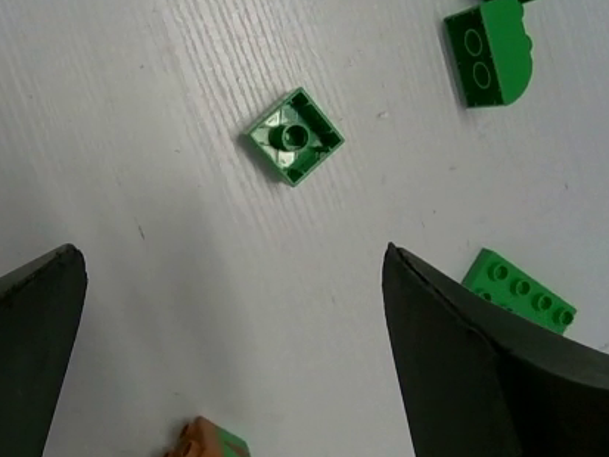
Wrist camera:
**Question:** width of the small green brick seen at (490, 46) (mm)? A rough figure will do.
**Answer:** 36

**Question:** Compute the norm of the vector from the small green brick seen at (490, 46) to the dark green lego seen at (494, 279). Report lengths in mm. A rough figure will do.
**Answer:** 116

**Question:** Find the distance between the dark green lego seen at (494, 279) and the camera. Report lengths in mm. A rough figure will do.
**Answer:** 293

